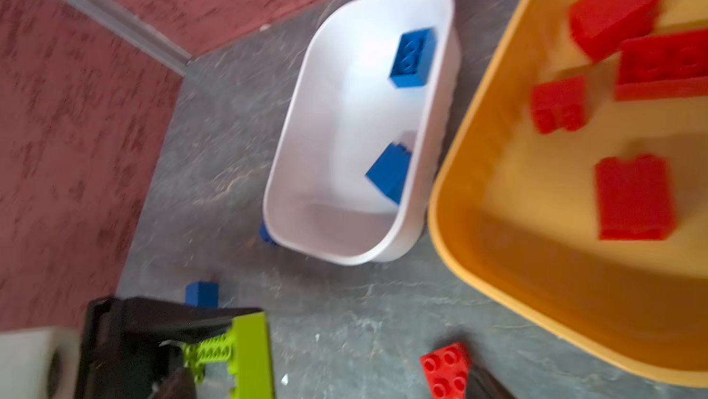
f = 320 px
Operator: To back away from the yellow tub at pixel 674,307, should the gripper move toward the right or left side of the image?
Robot: left
Operator: Suppose you stand behind the camera facing the same way. Which shoulder, left or right, is the yellow tub at pixel 674,307 closer to?
Robot: right
Operator: Quick one, camera's view: which side of the blue square brick at pixel 414,57 is closer to the gripper, right or left?
Robot: left
